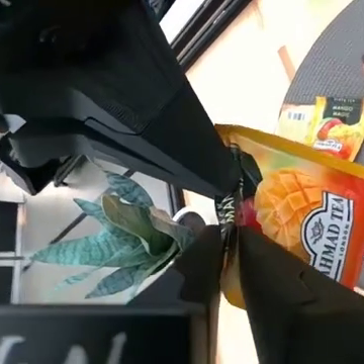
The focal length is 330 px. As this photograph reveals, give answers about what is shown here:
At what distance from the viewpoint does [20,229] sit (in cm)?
455.8

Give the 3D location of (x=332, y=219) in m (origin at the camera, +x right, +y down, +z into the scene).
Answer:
(0.053, 0.013, 0.111)

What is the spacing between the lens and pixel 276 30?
1.482 feet

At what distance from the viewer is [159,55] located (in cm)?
10.7

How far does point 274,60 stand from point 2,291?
15.190ft

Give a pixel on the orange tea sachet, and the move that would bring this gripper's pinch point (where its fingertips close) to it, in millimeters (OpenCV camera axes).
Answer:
(309,224), offset (28, -5, 3)

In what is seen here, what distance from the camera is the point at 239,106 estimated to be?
489 millimetres

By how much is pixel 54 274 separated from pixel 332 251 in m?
3.646

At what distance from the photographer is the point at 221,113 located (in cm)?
51.9

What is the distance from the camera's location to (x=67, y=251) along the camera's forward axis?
0.382 meters

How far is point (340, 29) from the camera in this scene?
370mm

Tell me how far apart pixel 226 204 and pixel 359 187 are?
4.8 centimetres

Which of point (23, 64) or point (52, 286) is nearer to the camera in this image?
point (23, 64)

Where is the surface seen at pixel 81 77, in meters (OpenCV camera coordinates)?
(-0.029, -0.030, 0.097)

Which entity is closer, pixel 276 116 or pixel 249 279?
pixel 249 279

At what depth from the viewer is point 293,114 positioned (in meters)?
0.396

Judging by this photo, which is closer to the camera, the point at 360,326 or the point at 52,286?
the point at 360,326

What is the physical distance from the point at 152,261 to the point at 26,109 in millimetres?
288
